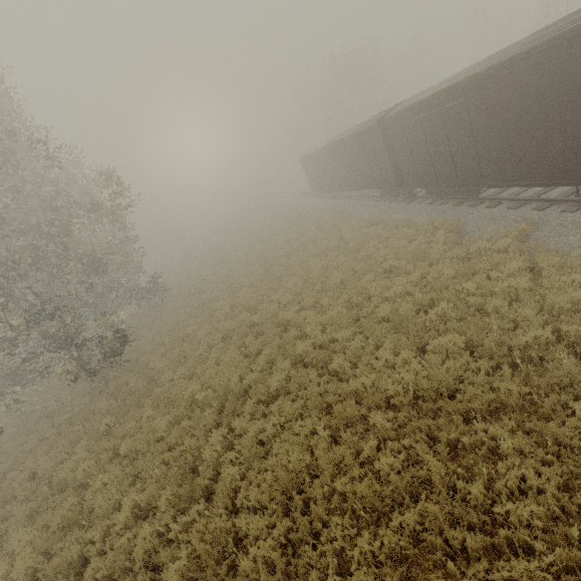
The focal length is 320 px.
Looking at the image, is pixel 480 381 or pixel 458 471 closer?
pixel 458 471

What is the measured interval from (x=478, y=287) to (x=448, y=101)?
7025 millimetres

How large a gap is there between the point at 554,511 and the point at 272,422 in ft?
17.9

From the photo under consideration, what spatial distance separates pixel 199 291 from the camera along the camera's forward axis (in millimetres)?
24443

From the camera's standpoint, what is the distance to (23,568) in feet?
23.8

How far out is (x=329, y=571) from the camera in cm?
461

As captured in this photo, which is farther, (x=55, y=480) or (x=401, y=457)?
(x=55, y=480)

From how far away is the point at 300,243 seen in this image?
22.4m

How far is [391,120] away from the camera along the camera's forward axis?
1546 cm

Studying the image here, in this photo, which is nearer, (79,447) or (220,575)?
(220,575)

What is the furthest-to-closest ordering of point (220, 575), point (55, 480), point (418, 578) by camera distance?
point (55, 480)
point (220, 575)
point (418, 578)

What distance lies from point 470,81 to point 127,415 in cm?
1679

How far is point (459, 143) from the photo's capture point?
12.2 metres

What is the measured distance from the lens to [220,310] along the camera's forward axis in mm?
17481

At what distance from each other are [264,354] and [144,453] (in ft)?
16.1

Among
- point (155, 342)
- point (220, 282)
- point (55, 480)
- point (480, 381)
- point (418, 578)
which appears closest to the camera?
point (418, 578)

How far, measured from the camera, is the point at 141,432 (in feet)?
35.2

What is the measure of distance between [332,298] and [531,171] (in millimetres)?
7469

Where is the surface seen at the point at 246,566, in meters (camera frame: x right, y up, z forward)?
(-0.73, -4.57, 5.12)

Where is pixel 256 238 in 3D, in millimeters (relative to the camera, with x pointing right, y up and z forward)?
(-3567, 5314, 33152)

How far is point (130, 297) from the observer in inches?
833

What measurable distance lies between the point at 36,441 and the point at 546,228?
69.4ft

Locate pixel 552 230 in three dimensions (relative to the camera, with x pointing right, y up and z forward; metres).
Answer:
(7.94, 1.80, 9.90)
